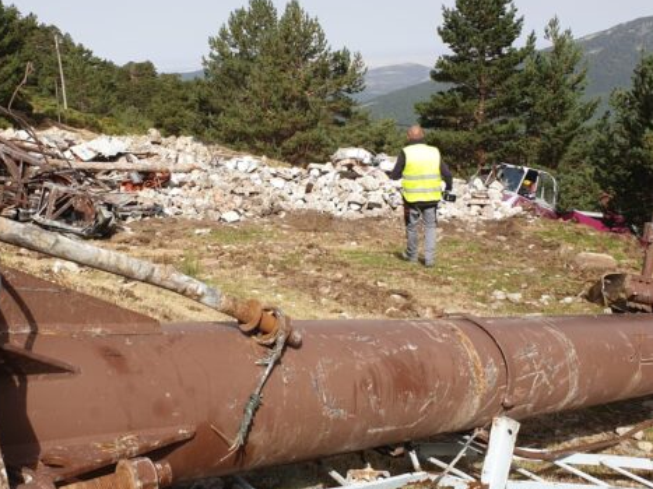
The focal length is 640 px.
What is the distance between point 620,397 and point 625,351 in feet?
1.06

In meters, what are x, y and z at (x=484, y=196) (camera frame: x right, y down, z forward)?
(3.71, -1.17, 15.55)

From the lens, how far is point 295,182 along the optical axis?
16.5m

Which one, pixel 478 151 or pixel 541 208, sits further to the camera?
pixel 478 151

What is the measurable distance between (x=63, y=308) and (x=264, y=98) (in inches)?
1063

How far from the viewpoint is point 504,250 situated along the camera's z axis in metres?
11.1

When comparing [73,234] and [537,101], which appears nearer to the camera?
[73,234]

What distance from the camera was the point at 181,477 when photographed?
229cm

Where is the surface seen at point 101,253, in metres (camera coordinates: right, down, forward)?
(-0.67, 0.03, 1.88)

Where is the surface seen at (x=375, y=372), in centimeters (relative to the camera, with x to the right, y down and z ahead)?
(20, 53, 277)

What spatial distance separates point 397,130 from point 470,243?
24894 millimetres

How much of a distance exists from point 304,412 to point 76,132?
102 ft

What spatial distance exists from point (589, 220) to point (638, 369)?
15.8 meters

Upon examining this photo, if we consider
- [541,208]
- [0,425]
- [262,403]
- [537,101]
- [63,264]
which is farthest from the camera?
[537,101]

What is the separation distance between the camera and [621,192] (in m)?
17.9

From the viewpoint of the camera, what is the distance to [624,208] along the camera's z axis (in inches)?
697

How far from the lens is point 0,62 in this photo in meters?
27.7

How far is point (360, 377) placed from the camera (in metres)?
2.72

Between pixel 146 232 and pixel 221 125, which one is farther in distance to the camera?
pixel 221 125

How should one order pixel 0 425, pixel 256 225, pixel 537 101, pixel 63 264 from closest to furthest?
pixel 0 425 < pixel 63 264 < pixel 256 225 < pixel 537 101

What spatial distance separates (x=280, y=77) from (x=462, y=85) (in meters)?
7.90

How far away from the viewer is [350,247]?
10.7m

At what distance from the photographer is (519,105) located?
28.2 meters
